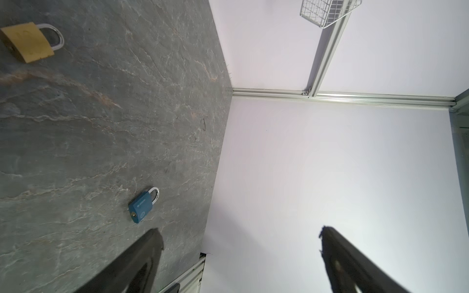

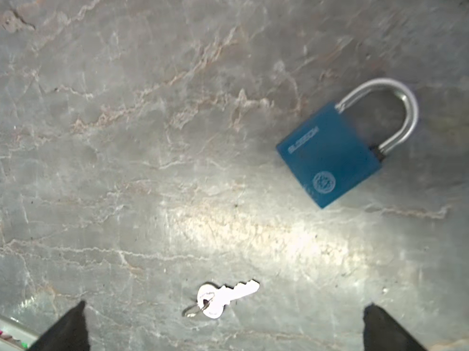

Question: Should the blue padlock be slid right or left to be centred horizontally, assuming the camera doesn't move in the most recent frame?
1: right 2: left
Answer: 2

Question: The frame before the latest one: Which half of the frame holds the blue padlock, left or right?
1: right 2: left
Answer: 2

